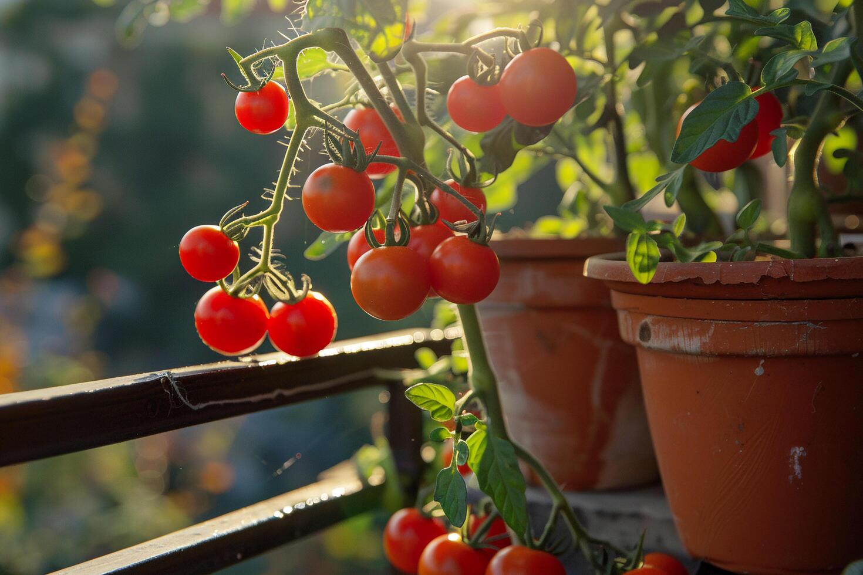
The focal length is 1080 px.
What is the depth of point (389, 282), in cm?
47.5
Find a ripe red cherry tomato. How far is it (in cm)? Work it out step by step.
Location: (725, 148)
Edge pixels: (677, 134), (754, 146)
Apparent span = √((754 - 677)² + (146 - 134)²) = 78 px
True span ≈ 4.0 cm
Depth = focal length × true span / apparent span = 1080 × 4.0 / 78 = 55.4 cm
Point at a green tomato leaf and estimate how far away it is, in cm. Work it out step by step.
Location: (499, 476)
Edge pixels: (476, 423), (525, 532)
Apparent span = √((525 - 476)² + (532 - 423)²) = 120 px
True span ≈ 5.7 cm
Depth = focal length × true span / apparent span = 1080 × 5.7 / 120 = 51.3 cm
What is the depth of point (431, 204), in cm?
52.7
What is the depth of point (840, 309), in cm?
51.5
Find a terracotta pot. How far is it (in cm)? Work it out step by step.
Location: (566, 367)
Edge pixels: (521, 239), (607, 487)
Apparent span = √((607 - 521)² + (487 - 239)²) = 262 px
True span ≈ 16.6 cm
Depth = focal length × true span / apparent span = 1080 × 16.6 / 262 = 68.4 cm
